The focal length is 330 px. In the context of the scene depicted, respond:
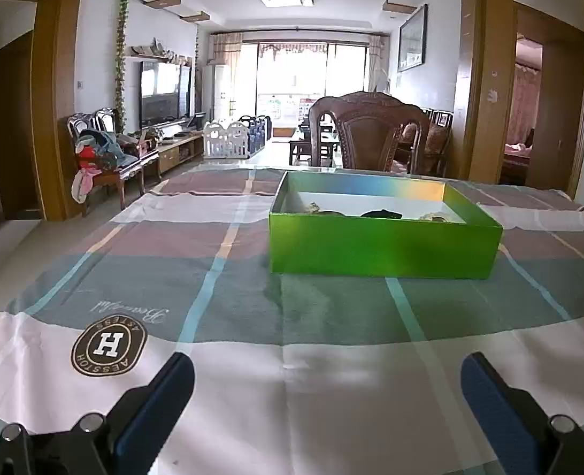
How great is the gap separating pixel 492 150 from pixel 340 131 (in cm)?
163.2

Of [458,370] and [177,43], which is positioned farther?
[177,43]

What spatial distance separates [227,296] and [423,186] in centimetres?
37.3

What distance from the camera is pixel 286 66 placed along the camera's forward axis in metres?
5.439

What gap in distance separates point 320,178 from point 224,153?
4729 mm

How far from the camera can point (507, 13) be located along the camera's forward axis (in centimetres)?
161.3

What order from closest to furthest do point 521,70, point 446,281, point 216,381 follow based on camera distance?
1. point 216,381
2. point 446,281
3. point 521,70

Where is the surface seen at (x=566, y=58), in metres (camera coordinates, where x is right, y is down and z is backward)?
(2.619, -1.879, -2.016)

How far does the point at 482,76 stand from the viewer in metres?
1.889

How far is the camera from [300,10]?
4.446m

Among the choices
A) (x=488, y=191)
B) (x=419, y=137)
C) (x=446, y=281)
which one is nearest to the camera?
(x=446, y=281)

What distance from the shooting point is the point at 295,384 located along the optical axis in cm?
22.7

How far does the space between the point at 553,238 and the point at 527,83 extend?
511.9cm

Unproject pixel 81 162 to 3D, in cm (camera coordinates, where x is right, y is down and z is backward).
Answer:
(-198.9, -72.8, -256.8)

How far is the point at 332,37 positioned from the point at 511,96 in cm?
428.6

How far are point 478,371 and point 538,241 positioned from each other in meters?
0.551

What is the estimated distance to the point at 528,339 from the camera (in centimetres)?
25.6

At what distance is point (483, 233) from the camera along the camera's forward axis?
0.334 metres

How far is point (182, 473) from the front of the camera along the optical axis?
0.505 ft

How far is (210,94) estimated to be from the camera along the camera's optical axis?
18.370 ft

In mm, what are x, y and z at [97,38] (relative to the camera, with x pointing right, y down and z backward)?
(-2226, -2230, -2687)

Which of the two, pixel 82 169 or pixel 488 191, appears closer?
pixel 488 191

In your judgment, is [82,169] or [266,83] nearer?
[82,169]
